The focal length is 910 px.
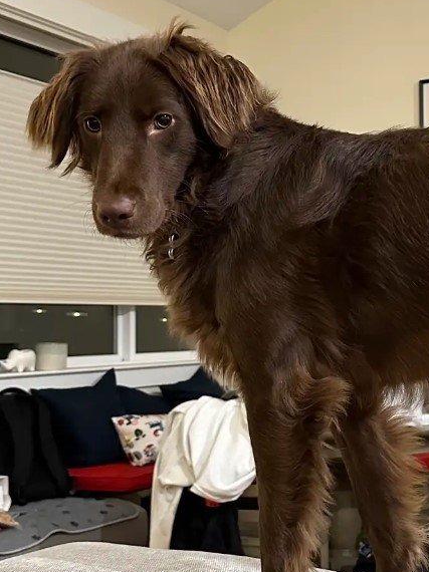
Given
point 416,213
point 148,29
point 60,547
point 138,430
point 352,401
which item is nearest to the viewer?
point 416,213

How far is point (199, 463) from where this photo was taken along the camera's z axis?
352cm

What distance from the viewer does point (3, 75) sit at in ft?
14.9

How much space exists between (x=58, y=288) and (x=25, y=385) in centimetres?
55

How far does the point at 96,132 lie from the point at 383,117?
4474 mm

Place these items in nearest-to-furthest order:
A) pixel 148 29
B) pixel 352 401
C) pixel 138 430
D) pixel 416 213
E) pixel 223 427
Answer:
pixel 416 213 → pixel 352 401 → pixel 223 427 → pixel 138 430 → pixel 148 29

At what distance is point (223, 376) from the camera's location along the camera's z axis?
127 centimetres

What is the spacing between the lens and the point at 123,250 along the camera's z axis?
5.25 meters

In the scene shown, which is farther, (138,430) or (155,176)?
(138,430)

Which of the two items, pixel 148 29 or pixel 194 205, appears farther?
pixel 148 29

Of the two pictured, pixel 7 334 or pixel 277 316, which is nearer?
pixel 277 316

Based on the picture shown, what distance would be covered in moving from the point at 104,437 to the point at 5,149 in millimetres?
1476

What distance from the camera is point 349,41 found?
5.64 metres

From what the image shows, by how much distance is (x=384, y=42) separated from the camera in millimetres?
5498

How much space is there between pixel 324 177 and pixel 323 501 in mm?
426

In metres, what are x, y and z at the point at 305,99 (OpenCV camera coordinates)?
(0.59, -1.19, 5.81)

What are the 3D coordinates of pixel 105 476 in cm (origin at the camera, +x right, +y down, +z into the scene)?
(-50, 89, 432)

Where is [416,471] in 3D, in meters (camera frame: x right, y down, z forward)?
(0.31, 0.28, 1.36)

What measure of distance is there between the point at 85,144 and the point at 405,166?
44 cm

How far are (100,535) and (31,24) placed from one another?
101 inches

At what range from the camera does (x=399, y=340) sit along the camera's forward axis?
1.12 metres

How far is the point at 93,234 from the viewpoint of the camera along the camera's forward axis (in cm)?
504

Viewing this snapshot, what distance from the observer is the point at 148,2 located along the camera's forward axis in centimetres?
542
